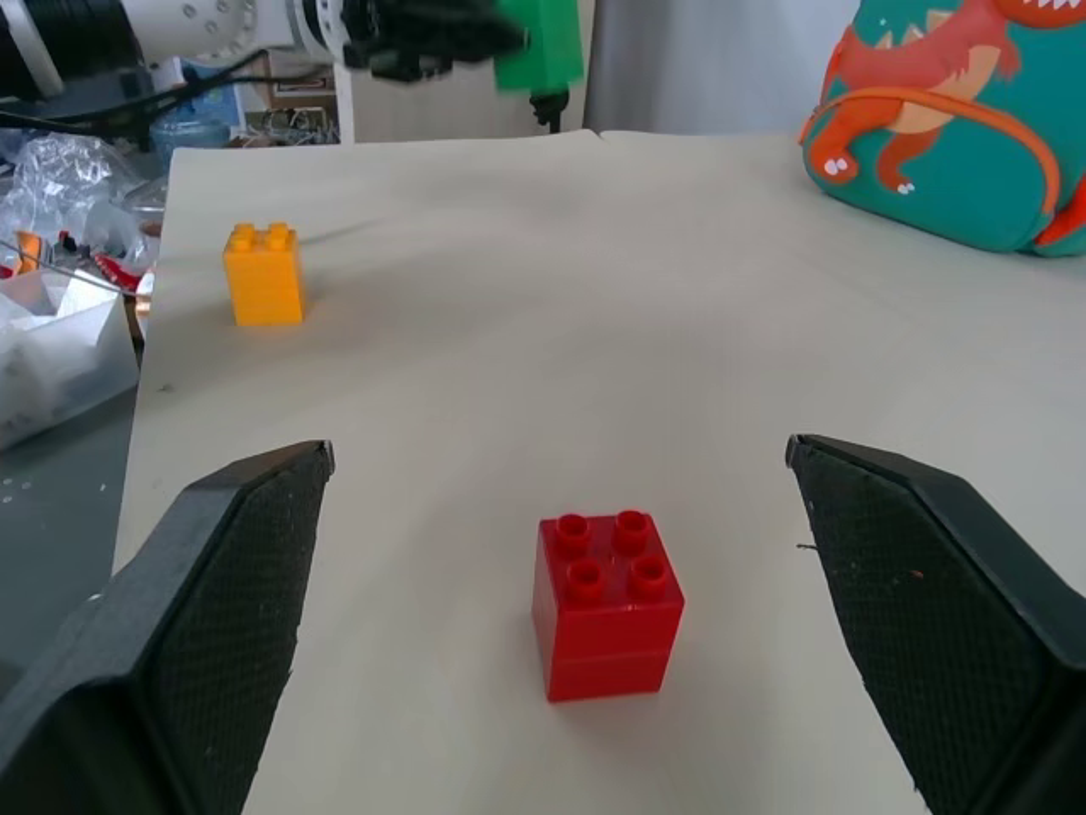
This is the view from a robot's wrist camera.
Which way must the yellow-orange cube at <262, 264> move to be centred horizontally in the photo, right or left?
right
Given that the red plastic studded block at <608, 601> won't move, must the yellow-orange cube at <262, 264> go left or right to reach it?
right
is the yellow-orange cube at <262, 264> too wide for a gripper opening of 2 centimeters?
yes
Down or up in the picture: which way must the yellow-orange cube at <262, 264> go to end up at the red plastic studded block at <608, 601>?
down
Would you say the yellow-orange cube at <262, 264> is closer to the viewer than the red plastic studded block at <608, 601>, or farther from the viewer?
farther
